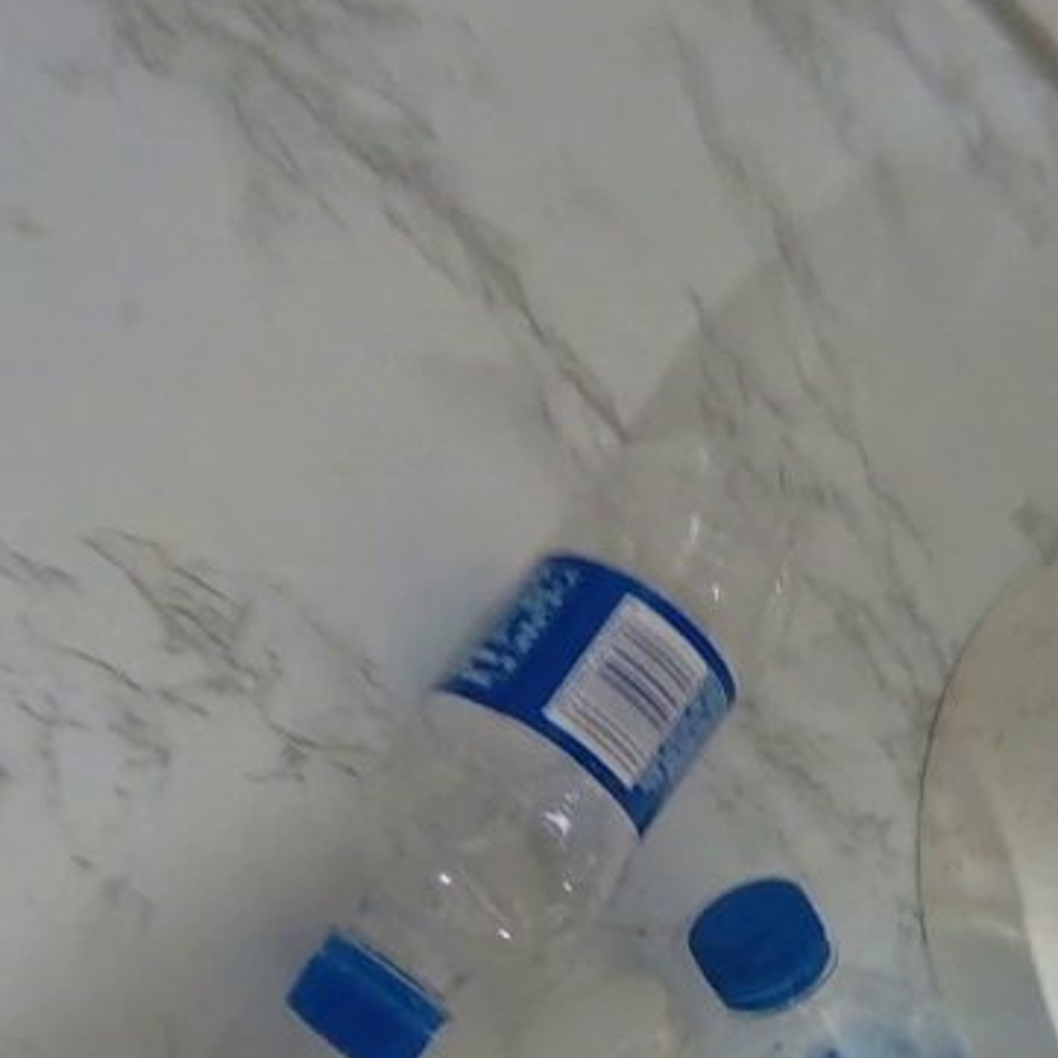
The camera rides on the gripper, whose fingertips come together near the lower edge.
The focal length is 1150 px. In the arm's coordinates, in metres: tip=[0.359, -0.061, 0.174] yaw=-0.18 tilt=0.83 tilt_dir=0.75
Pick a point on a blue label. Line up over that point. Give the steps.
Blue label: pixel (575, 734)
Going straight down, the gripper lands at: (89, 875)
Error right in the picture ≈ 0.081 m
Error up in the picture ≈ 0.029 m
Picture right, in the arm's axes = (cos(yaw), sin(yaw)) = (cos(-0.18), sin(-0.18)) = (0.984, -0.179)
Picture up, in the arm's axes = (-sin(yaw), cos(yaw)) = (0.179, 0.984)
Move = error right × picture right + error up × picture up = 0.081 × (0.984, -0.179) + 0.029 × (0.179, 0.984) = (0.085, 0.014) m
New position = tip + move = (0.359, -0.061) + (0.085, 0.014) = (0.444, -0.047) m
Length of the move = √(0.085² + 0.014²) = 0.086 m
Already lined up (within 0.02 m)? 0.086 ≥ 0.02, so no
